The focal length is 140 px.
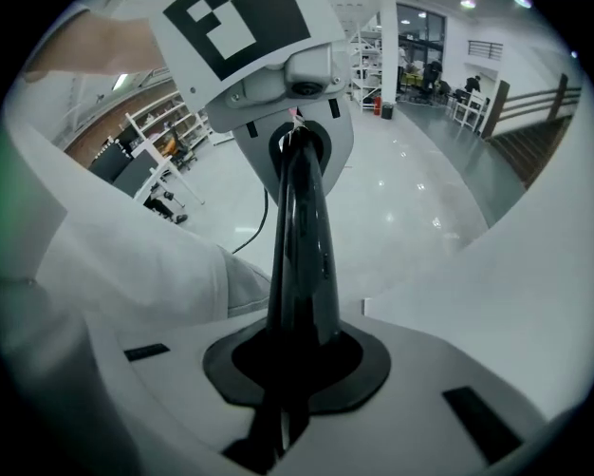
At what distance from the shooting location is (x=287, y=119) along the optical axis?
0.301 ft

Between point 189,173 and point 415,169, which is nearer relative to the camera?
point 415,169

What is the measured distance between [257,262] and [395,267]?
1.09 m

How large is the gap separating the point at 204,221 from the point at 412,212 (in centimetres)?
226.6

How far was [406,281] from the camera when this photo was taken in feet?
2.79

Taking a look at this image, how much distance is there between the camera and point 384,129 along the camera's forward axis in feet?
6.41

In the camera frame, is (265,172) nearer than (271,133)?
No

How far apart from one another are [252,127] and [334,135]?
66mm

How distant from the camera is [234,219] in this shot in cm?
150.8

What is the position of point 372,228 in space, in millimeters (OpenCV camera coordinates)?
(629, -79, 1113)

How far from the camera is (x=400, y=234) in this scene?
1027mm

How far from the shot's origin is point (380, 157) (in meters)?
1.56

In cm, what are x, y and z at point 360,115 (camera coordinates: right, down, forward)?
(137.3, -270.5, 242.9)

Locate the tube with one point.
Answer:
(299,251)

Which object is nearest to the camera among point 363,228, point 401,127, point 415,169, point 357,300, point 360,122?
point 357,300

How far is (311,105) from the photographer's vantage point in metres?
0.09

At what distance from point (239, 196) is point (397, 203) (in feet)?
5.75

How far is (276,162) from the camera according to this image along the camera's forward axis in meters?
0.12
